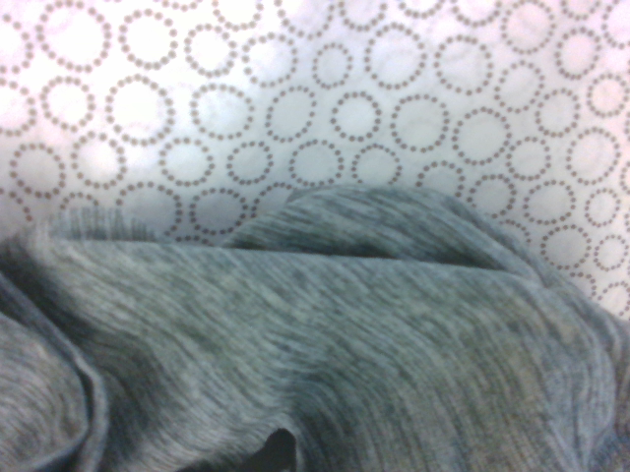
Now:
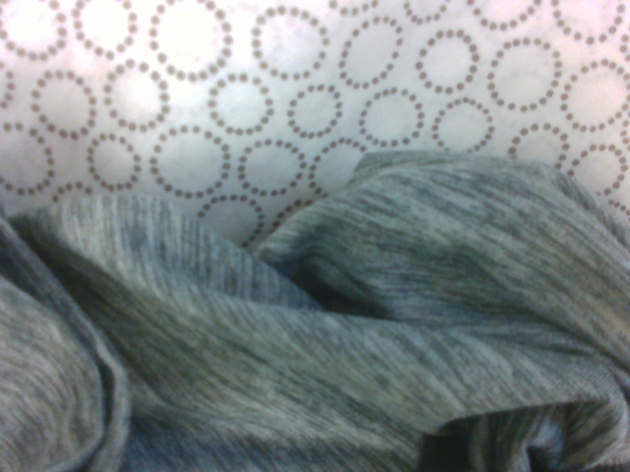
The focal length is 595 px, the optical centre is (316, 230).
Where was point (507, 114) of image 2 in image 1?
[410, 155]
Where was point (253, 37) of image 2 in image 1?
[191, 109]
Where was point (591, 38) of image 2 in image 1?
[469, 91]
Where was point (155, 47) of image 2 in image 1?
[111, 120]
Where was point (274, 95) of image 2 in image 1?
[213, 153]
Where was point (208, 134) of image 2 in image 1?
[160, 187]
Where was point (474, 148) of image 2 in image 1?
[388, 184]
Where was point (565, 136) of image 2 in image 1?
[460, 169]
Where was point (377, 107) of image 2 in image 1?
[303, 156]
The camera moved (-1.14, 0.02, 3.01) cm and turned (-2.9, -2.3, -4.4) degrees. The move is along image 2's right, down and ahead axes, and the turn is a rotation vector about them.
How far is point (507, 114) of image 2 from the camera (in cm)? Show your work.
Match in image 1: (410, 155)
Lens distortion: small
With the camera's turn undone = (410, 155) rotated by (2.9, 2.3, 4.4) degrees = (442, 132)
Disparity in x = 442 - 507 = -65 px
Pixels from centre = 442 - 316 = 126 px
Depth = (focal length * move right - pixels from centre * move ahead) / disparity = (595 * (-1.14) - 126 * 3.01) / (-65) = (-678.3 - 379.26) / (-65) = -1057.56 / (-65) = 16.3 cm
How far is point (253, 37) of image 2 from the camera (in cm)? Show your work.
Match in image 1: (191, 109)
Lens distortion: small
With the camera's turn undone = (191, 109) rotated by (2.9, 2.3, 4.4) degrees = (225, 70)
Disparity in y = 70 - 37 = 33 px
Pixels from centre = 70 - 230 = -160 px
Depth = (focal length * move down - pixels from centre * move ahead) / disparity = (595 * 0.02 - (-160) * 3.01) / 33 = (11.9 - (-481.6)) / 33 = 493.5 / 33 = 15.0 cm
